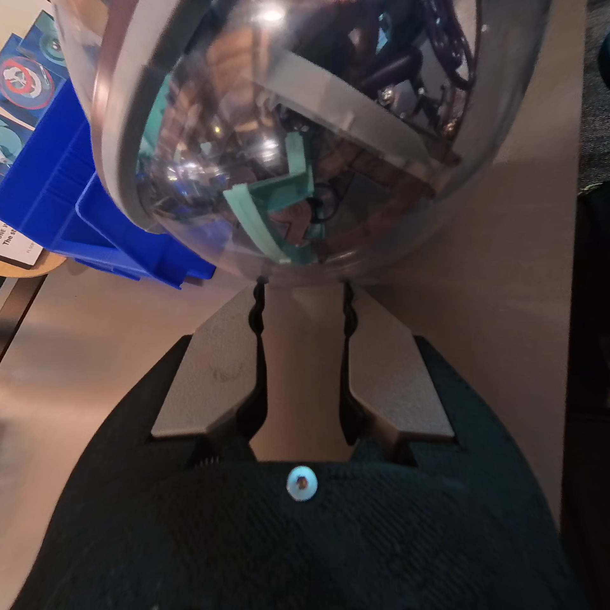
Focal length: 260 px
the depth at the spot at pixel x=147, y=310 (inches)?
9.8 inches or so.

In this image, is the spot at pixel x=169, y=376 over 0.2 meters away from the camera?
No

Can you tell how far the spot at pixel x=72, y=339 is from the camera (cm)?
That's 29.5 centimeters.

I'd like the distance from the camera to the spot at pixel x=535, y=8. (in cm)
The spot at pixel x=535, y=8 sits about 4.7 centimeters away.

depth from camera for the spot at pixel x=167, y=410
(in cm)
About 6.7 centimeters.

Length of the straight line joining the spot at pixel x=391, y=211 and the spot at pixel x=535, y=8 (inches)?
Looks like 1.6 inches.

